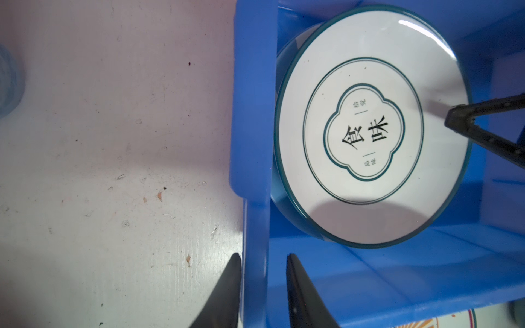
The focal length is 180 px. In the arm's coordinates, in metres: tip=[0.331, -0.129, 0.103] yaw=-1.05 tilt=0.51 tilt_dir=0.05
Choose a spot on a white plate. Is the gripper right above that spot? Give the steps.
White plate: pixel (370, 158)
Spot straight below the gripper: (261, 267)
Gap right in the picture ≈ 0.126 m
Gap up in the picture ≈ 0.051 m
Picture right, in the arm's axes = (cos(yaw), sin(yaw)) = (cos(-1.05), sin(-1.05)) = (0.498, -0.867)
Picture up, in the arm's axes = (-sin(yaw), cos(yaw)) = (0.867, 0.498)
Move = gap right · picture right + gap up · picture up = 0.126 · (0.498, -0.867) + 0.051 · (0.867, 0.498) = (0.107, -0.084) m
Target = tip + move = (0.331, -0.129) + (0.107, -0.084) = (0.438, -0.213) m
Distance to move = √(0.107² + (-0.084)²) = 0.136 m
Lined up (within 0.02 m)? 0.136 ≥ 0.02, so no
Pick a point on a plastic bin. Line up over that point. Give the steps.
Plastic bin: pixel (454, 269)
Spot straight below the gripper: (261, 267)
Gap right in the picture ≈ 0.169 m
Gap up in the picture ≈ -0.035 m
Picture right, in the arm's axes = (cos(yaw), sin(yaw)) = (cos(-1.05), sin(-1.05)) = (0.498, -0.867)
Picture up, in the arm's axes = (-sin(yaw), cos(yaw)) = (0.867, 0.498)
Move = gap right · picture right + gap up · picture up = 0.169 · (0.498, -0.867) + (-0.035) · (0.867, 0.498) = (0.054, -0.164) m
Target = tip + move = (0.331, -0.129) + (0.054, -0.164) = (0.385, -0.293) m
Distance to move = √(0.054² + (-0.164)²) = 0.173 m
Lined up to begin with (within 0.02 m)? 0.173 ≥ 0.02, so no
